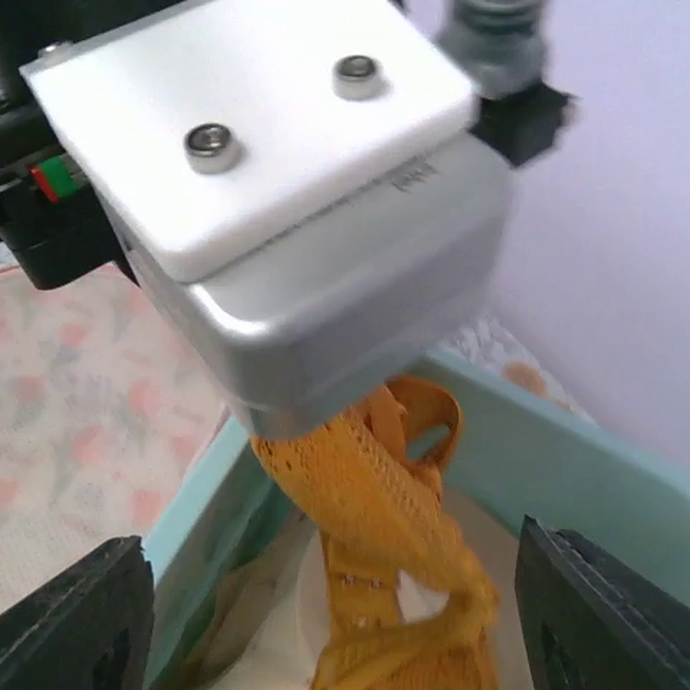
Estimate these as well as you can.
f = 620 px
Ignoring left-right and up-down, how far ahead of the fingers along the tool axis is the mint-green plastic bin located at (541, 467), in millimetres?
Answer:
About 178 mm
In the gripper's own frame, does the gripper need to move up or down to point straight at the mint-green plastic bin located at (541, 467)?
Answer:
Down
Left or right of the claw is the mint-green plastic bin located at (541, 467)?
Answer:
Right
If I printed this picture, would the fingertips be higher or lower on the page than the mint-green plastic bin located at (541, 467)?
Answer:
Lower
